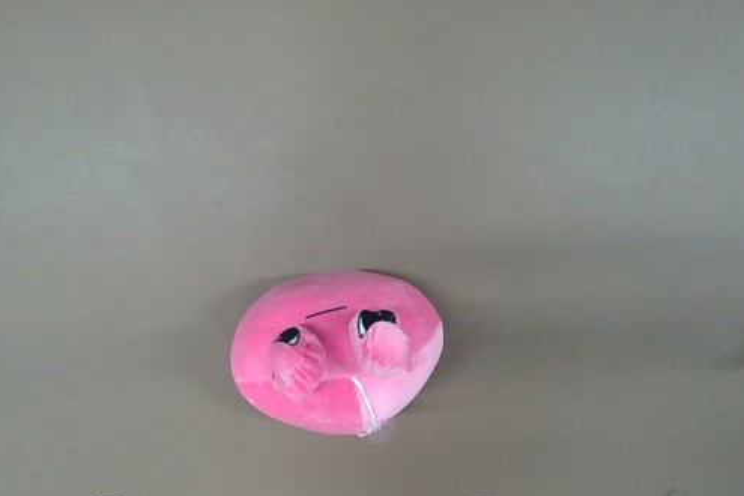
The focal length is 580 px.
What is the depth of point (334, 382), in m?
0.457
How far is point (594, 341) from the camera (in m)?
0.603
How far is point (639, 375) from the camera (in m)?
0.611
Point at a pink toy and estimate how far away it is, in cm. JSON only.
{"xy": [335, 350], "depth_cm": 44.8}
